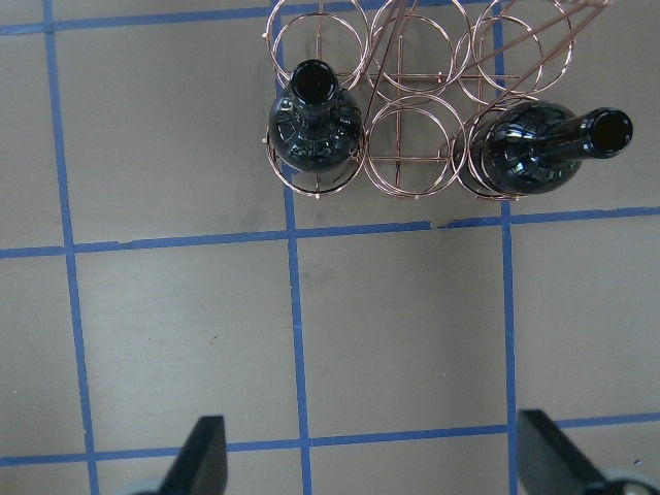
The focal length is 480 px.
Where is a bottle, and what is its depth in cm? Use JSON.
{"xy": [315, 123], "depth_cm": 31.2}
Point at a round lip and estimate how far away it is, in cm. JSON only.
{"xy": [307, 66], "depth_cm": 26.5}
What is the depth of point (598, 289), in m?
0.537
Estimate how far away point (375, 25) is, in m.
0.483
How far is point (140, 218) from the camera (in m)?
0.523
